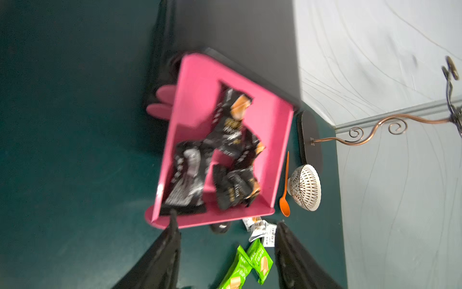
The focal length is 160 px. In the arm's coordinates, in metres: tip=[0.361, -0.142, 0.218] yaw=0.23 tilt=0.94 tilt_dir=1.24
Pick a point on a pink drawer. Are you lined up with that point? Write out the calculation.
Pink drawer: pixel (197, 100)
Spot straight below the gripper: (177, 215)
Gap right in the picture ~ 0.006 m
Gap up in the picture ~ 0.117 m
Picture right, in the arm's axes = (cos(yaw), sin(yaw)) = (cos(0.23), sin(0.23)) = (0.974, 0.228)
Picture up, in the arm's axes = (-sin(yaw), cos(yaw)) = (-0.228, 0.974)
Move = gap right * picture right + gap up * picture up = 0.006 * (0.974, 0.228) + 0.117 * (-0.228, 0.974) = (-0.021, 0.115) m
New position = tip + move = (0.361, -0.142) + (-0.021, 0.115) = (0.340, -0.027) m
Distance to move = sqrt((-0.021)**2 + 0.115**2) = 0.117 m
Lined up (within 0.02 m)? 0.117 >= 0.02, so no
